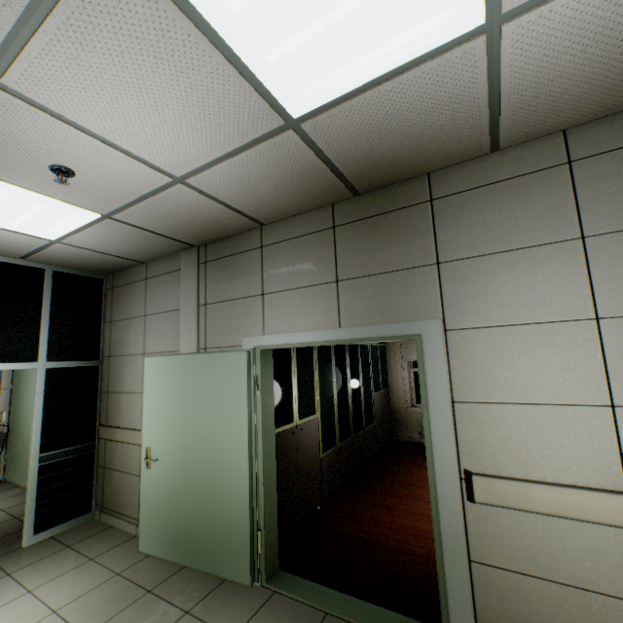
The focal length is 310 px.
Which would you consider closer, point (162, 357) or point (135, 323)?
point (162, 357)

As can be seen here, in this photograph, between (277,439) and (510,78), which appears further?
(277,439)

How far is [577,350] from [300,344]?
1923mm

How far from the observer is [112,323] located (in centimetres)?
441

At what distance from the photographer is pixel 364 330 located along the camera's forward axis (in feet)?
8.13

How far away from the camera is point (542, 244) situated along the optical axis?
196cm

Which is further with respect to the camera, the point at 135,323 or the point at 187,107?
the point at 135,323

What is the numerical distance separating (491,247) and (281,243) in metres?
1.77

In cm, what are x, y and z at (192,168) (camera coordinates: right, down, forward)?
(-82, -99, 215)

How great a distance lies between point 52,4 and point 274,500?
11.5 ft

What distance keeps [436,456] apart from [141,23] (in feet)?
9.04

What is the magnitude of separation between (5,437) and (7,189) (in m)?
5.84

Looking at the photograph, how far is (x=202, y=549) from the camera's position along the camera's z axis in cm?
294

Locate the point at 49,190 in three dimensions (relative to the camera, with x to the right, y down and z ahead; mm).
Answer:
(-1962, -907, 2330)

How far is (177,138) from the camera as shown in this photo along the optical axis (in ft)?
6.09

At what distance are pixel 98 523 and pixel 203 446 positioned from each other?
2.32 meters

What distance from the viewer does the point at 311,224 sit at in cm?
286

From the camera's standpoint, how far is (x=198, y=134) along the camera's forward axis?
1834 mm

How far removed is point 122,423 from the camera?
405cm

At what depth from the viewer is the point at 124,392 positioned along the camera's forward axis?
4098mm

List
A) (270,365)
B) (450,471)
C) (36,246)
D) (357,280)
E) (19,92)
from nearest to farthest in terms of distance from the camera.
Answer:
(19,92) → (450,471) → (357,280) → (270,365) → (36,246)

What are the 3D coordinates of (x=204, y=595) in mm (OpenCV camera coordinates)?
(-909, 2420, 2656)

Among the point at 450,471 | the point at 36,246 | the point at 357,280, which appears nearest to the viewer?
the point at 450,471
